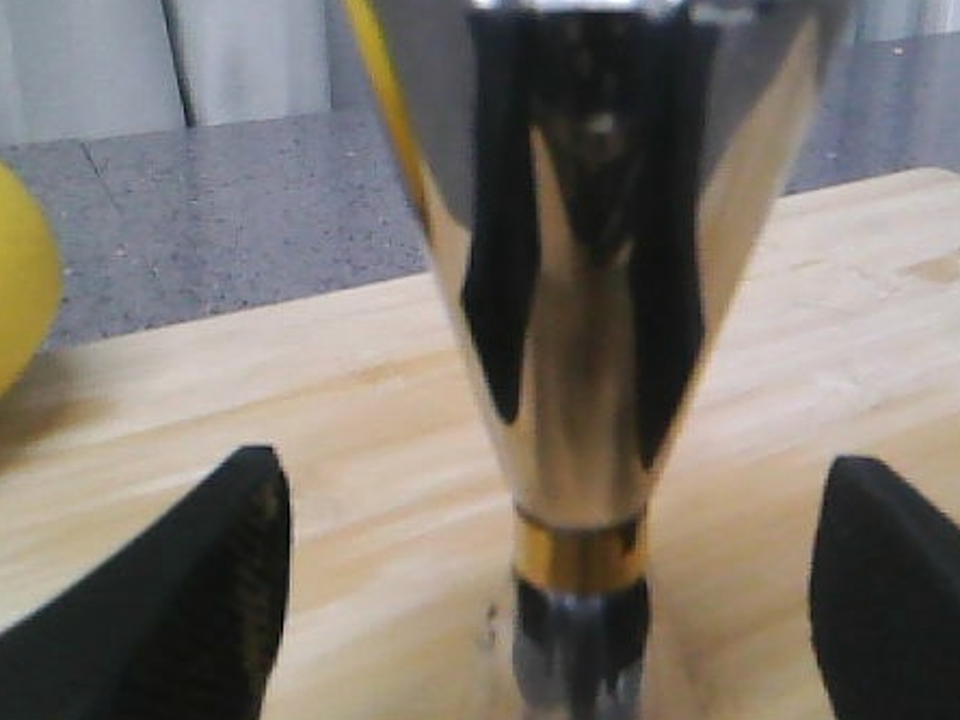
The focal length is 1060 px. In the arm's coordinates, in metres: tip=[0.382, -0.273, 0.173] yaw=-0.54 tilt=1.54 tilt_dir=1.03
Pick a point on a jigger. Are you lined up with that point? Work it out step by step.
Jigger: pixel (595, 91)
Spot straight below the gripper: (550, 634)
Offset right in the image ≈ 0.000 m
Offset up in the image ≈ -0.023 m, after correcting for the viewing angle (in raw pixels, the point is above the landing spot)
Image right, in the arm's axes = (cos(yaw), sin(yaw)) = (cos(-0.54), sin(-0.54)) = (0.858, -0.514)
Image up, in the arm's axes = (-sin(yaw), cos(yaw)) = (0.514, 0.858)
Move = offset right · image right + offset up · image up = 0.000 · (0.858, -0.514) + (-0.023) · (0.514, 0.858) = (-0.012, -0.020) m
New position = tip + move = (0.382, -0.273) + (-0.012, -0.020) = (0.370, -0.293) m
Length of the move = √((-0.012)² + (-0.020)²) = 0.023 m
Lined up (within 0.02 m)? 0.023 ≥ 0.02, so no
